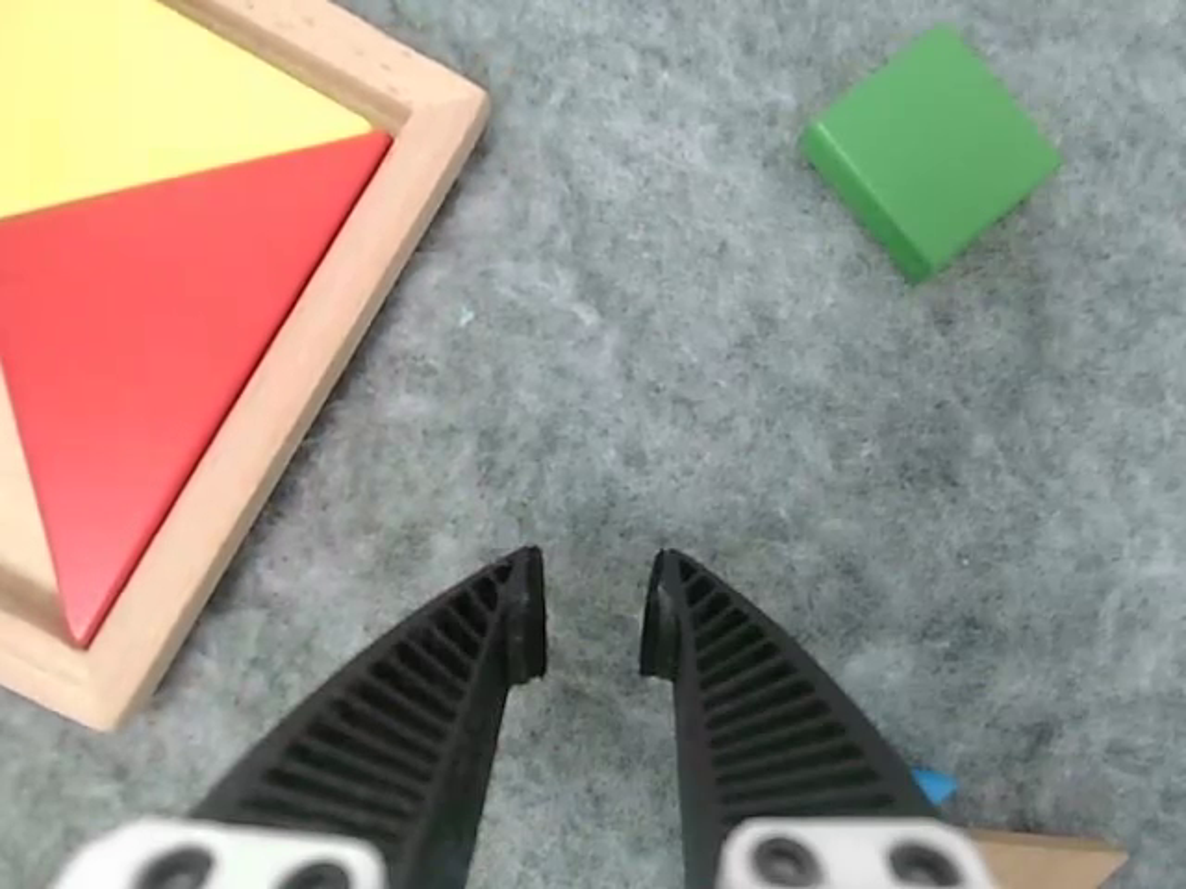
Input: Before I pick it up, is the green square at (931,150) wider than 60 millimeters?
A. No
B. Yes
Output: A.
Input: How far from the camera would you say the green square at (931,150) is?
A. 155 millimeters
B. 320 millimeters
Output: A.
